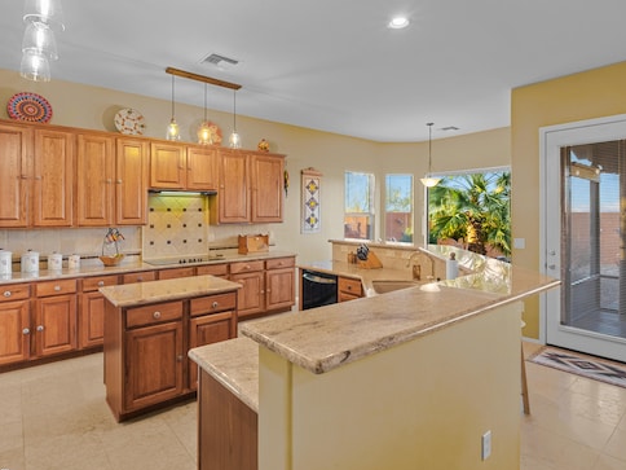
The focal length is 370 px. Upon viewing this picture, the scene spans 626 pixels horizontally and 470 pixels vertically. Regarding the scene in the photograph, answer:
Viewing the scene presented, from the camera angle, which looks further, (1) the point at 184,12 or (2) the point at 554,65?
(2) the point at 554,65

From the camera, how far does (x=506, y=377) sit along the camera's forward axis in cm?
176

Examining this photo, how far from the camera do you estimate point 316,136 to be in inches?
247

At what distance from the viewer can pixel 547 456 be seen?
226 centimetres

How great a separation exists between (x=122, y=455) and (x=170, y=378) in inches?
21.1

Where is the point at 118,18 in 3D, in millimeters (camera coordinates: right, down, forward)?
(-1441, -1601, 2714)

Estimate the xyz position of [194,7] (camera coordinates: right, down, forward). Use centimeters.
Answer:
(-83, -159, 256)

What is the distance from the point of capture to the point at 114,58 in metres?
3.41

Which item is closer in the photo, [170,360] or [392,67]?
[170,360]

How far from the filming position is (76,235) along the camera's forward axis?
410 centimetres

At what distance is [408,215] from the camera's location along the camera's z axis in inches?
285

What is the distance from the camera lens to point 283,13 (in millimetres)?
2651

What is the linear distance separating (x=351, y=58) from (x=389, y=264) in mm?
2112

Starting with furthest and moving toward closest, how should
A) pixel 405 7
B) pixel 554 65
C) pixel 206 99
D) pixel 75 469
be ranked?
pixel 206 99 > pixel 554 65 > pixel 405 7 > pixel 75 469

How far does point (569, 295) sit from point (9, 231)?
573cm

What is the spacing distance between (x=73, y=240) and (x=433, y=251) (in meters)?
3.79

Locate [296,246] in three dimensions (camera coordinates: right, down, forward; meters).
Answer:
(-0.26, 0.18, 6.04)

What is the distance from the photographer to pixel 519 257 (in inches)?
165

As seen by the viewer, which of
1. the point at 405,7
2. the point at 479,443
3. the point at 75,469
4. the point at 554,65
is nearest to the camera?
the point at 479,443

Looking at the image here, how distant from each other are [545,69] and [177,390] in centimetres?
436

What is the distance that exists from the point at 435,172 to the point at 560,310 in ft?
11.4

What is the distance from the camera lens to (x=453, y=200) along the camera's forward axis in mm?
6631

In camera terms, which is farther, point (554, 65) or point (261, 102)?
point (261, 102)
